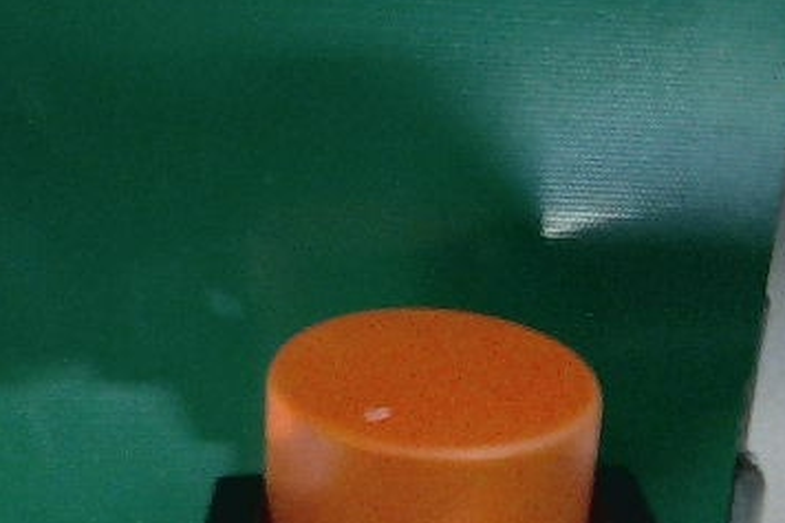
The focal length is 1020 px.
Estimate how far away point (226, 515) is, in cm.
14.0
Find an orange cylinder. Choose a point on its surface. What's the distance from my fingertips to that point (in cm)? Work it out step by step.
Where the fingertips would meet: pixel (430, 520), depth ≈ 16.0 cm
Orange cylinder: pixel (431, 435), depth ≈ 13.0 cm
Forward = object depth − fingertip depth = 13.0 − 16.0 = -3.0 cm
Right of the fingertips ≈ -0.2 cm
Down from the fingertips ≈ -2.2 cm
Straight-line distance = √(forward² + right² + down²) = √((-3.0)² + (-0.2)² + (-2.2)²) = 3.7 cm
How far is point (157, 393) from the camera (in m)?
0.176
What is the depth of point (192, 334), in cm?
17.4
